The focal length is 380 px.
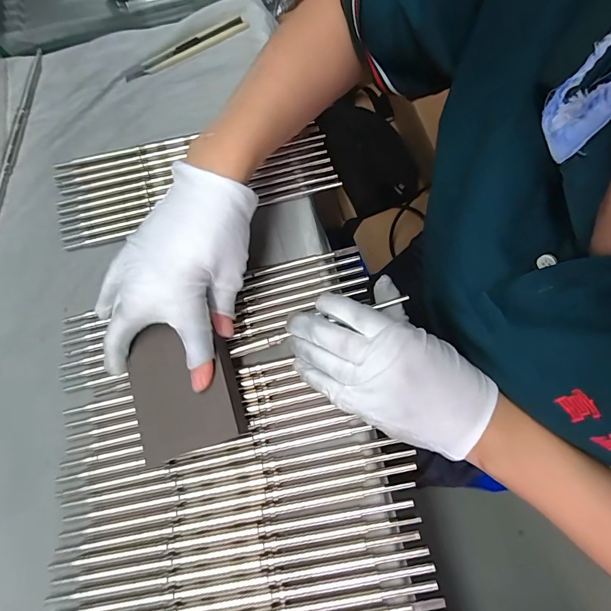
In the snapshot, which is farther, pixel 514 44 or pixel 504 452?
pixel 504 452

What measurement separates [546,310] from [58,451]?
364 millimetres

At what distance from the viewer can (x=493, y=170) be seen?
0.221 m

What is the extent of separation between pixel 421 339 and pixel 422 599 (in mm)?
174

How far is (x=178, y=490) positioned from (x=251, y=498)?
56mm

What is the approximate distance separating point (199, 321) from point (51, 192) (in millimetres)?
249

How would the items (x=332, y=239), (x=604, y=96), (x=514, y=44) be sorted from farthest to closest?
1. (x=332, y=239)
2. (x=514, y=44)
3. (x=604, y=96)

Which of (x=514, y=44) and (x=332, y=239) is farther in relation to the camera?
(x=332, y=239)

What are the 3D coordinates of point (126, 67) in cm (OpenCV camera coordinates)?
(-19.6, -26.2, 40.8)

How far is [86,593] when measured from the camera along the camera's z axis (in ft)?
0.932

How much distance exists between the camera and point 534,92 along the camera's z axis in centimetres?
18.8

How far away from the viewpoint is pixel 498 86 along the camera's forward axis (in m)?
0.206

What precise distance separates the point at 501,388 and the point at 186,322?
0.714ft

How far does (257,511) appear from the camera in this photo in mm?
288

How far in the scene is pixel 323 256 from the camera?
336 mm

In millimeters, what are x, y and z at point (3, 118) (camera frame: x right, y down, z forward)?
(-325, -203, 408)

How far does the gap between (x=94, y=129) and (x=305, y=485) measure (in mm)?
400

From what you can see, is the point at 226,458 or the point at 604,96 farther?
the point at 226,458

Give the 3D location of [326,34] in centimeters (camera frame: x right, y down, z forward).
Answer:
(1.7, -21.6, 29.1)

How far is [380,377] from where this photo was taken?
251 mm

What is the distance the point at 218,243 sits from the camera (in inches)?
10.19

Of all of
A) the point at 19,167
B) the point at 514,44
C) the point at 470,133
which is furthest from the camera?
the point at 19,167

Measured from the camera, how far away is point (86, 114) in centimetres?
39.9
